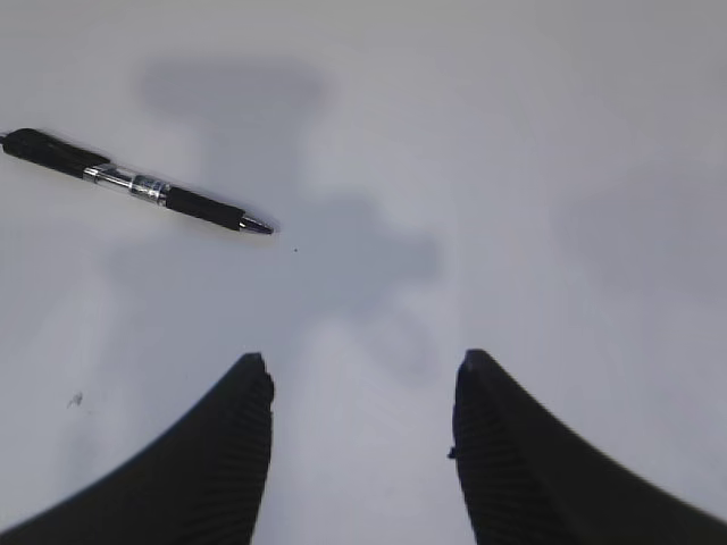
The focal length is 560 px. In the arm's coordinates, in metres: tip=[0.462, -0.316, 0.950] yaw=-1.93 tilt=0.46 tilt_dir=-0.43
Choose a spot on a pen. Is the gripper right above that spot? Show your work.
Pen: at (28, 144)
Where the gripper would land: (341, 310)
Error right in the image ~ -0.155 m
Error up in the image ~ 0.084 m
Image right, in the arm's axes = (cos(yaw), sin(yaw)) = (cos(-1.93), sin(-1.93)) = (-0.352, -0.936)
Image up, in the arm's axes = (-sin(yaw), cos(yaw)) = (0.936, -0.352)
Move = error right * image right + error up * image up = -0.155 * (-0.352, -0.936) + 0.084 * (0.936, -0.352) = (0.133, 0.116) m
Target = tip + move = (0.462, -0.316) + (0.133, 0.116) = (0.595, -0.200) m
Distance to move = sqrt(0.133**2 + 0.116**2) = 0.176 m
Lined up (within 0.02 m)? 0.176 >= 0.02, so no
